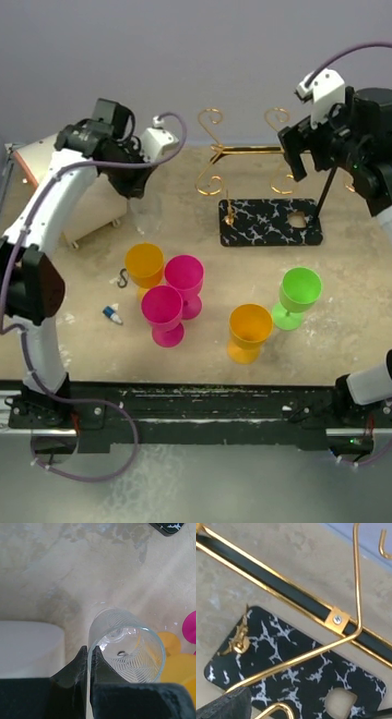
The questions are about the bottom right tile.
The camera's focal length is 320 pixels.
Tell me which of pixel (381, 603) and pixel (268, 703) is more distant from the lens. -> I think pixel (381, 603).
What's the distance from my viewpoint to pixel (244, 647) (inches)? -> 19.7 inches, roughly.
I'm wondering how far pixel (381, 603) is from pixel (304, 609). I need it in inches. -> roughly 14.3 inches
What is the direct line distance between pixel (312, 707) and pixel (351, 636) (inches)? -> Straight line: 10.6 inches.
